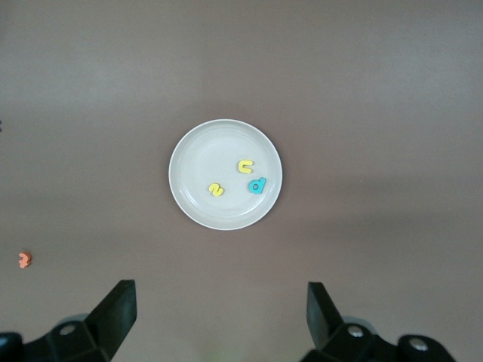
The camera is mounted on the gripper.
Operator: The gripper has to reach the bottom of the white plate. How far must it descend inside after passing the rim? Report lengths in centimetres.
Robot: 1.6
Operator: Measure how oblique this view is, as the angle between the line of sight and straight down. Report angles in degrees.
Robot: 12
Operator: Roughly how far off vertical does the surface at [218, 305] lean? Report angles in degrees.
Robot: 90
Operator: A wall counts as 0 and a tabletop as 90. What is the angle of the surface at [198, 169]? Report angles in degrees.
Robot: 87
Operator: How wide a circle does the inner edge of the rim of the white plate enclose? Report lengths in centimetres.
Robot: 18.9
